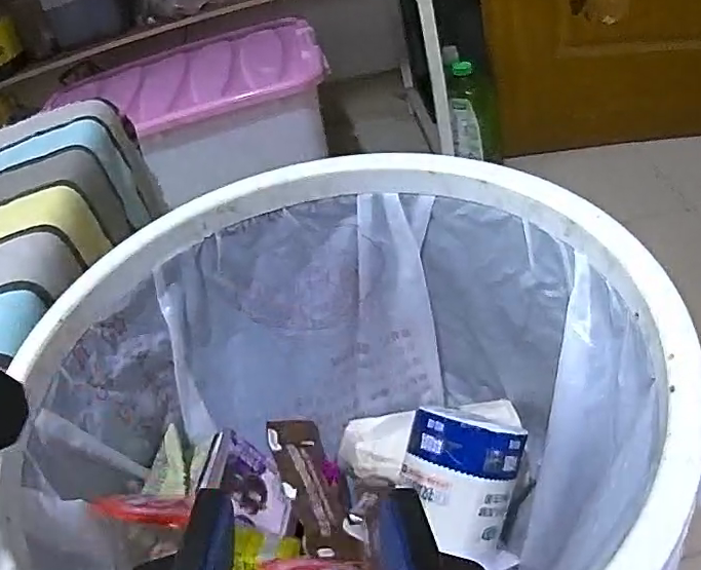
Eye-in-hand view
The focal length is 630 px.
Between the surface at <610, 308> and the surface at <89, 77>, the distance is 1220 millimeters.
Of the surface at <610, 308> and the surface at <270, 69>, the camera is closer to the surface at <610, 308>.
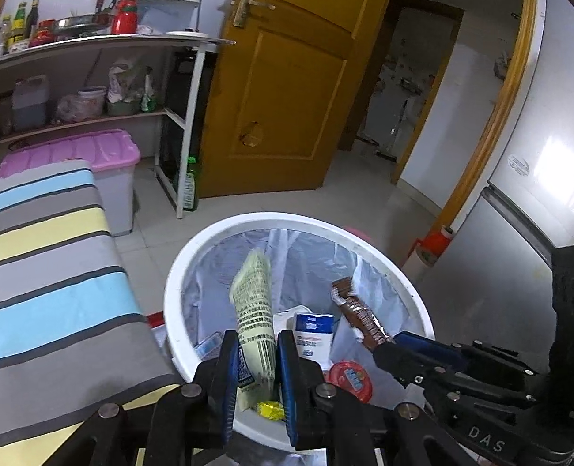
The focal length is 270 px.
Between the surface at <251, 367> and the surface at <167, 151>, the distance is 1268 millimeters.
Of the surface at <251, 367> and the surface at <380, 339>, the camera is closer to the surface at <251, 367>.
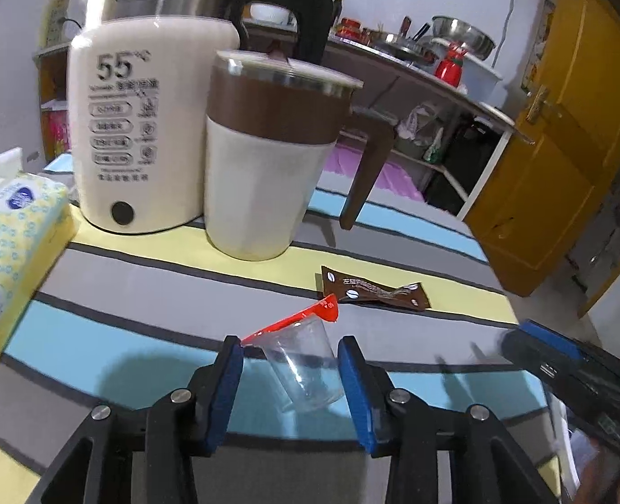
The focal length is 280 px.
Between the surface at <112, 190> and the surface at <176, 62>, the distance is 99 millimeters.
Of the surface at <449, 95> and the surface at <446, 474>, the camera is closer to the surface at <446, 474>.
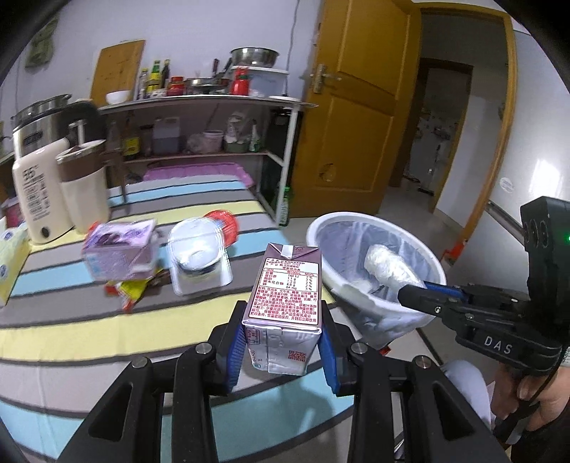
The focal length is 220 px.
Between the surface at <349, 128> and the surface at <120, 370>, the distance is 1421 millimeters.
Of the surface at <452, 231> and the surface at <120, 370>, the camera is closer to the surface at <120, 370>.
